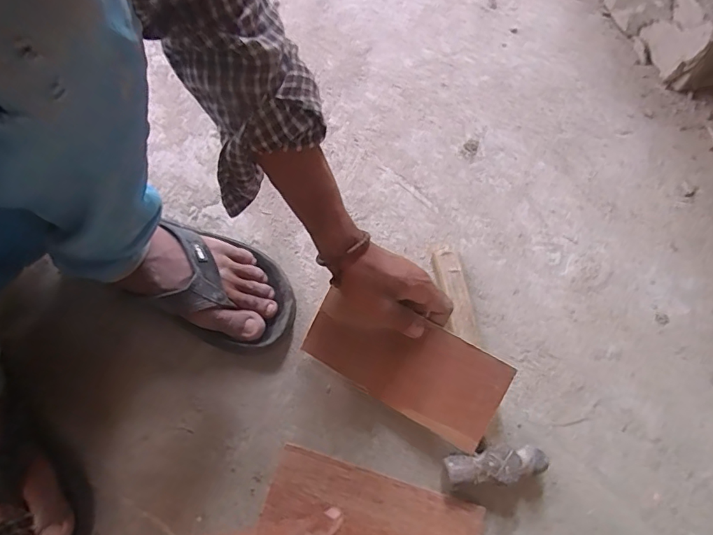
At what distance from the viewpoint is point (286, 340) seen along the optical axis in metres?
0.511

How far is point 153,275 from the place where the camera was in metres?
0.470

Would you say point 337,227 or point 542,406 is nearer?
point 337,227

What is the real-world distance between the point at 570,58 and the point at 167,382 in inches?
28.08

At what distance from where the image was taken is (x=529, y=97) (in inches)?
26.26

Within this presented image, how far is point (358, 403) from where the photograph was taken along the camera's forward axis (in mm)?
486

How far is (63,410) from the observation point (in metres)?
0.471

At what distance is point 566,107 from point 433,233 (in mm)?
290

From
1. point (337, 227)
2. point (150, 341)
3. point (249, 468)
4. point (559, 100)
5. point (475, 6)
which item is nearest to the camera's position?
point (337, 227)

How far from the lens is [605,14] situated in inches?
29.38

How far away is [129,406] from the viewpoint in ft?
1.570

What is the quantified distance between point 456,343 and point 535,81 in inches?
17.66

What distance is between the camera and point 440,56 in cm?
69.6

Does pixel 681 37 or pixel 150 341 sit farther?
pixel 681 37

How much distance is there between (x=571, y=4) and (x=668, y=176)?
348 mm

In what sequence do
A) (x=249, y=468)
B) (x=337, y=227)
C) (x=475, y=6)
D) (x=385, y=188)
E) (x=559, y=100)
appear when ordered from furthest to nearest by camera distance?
(x=475, y=6) > (x=559, y=100) > (x=385, y=188) > (x=249, y=468) > (x=337, y=227)

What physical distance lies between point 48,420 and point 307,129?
385 millimetres

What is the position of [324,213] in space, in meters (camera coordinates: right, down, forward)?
(-0.027, -0.047, 0.402)

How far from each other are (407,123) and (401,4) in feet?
0.795

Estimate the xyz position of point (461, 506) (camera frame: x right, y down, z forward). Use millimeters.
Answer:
(99, 225, 440)

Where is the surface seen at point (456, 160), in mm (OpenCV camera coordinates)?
(132, -142, 618)

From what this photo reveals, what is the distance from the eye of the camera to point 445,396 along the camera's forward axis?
449 millimetres

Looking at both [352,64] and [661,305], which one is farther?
[352,64]
